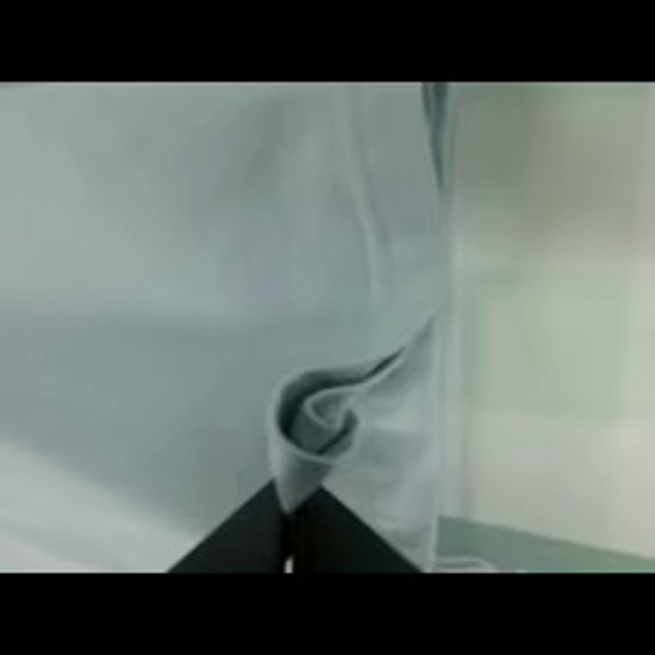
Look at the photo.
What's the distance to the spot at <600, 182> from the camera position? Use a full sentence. The spot at <600, 182> is at a depth of 6.2 inches.
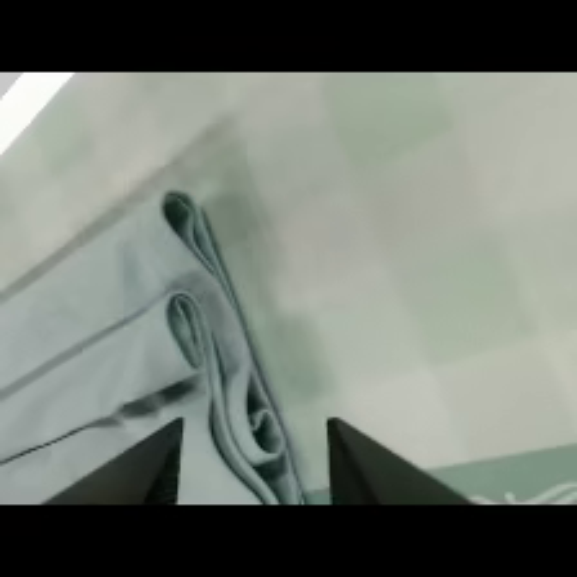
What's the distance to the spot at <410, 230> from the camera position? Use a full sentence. The spot at <410, 230> is at a depth of 8.9 inches.
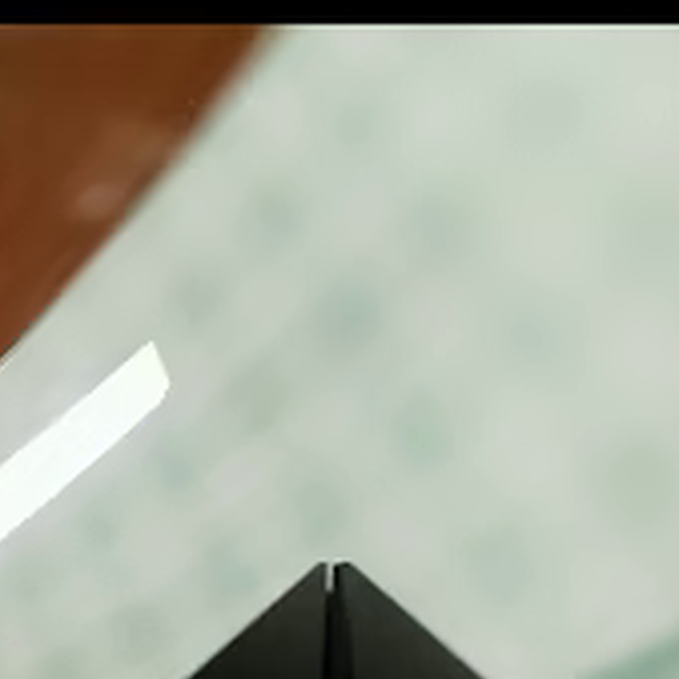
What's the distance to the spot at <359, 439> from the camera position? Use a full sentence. The spot at <359, 439> is at a depth of 19.7 inches.
